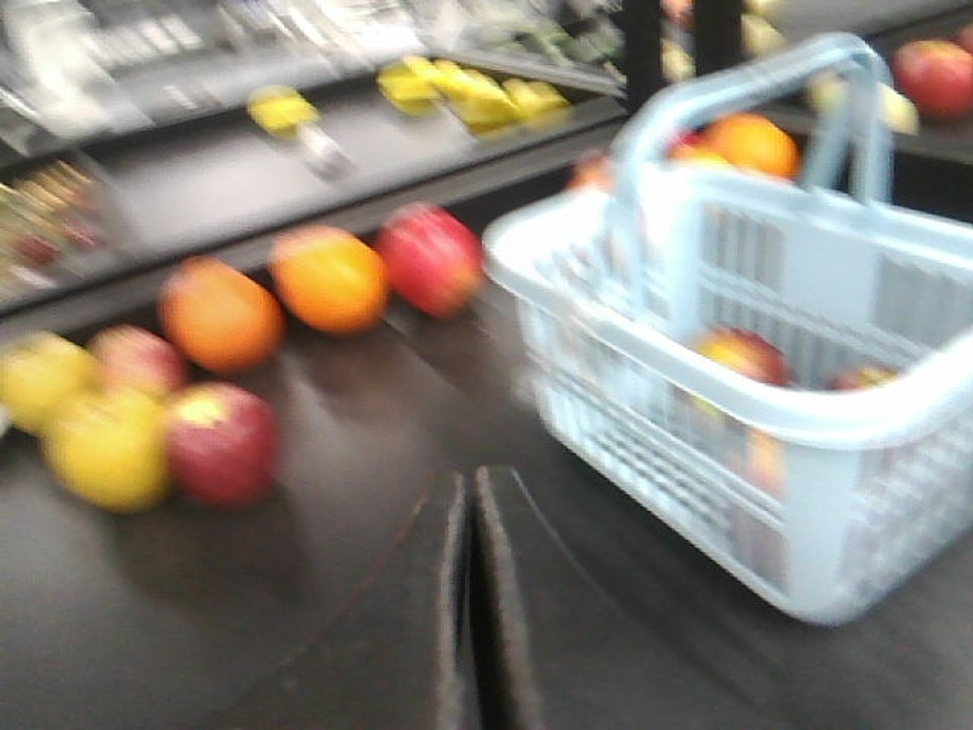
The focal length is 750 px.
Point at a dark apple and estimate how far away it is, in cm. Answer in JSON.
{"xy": [431, 251], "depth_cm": 71.1}
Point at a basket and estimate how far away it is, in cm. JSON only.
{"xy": [818, 493], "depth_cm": 33.9}
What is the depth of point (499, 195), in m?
0.89
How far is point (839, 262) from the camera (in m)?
0.47
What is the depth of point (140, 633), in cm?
45.9
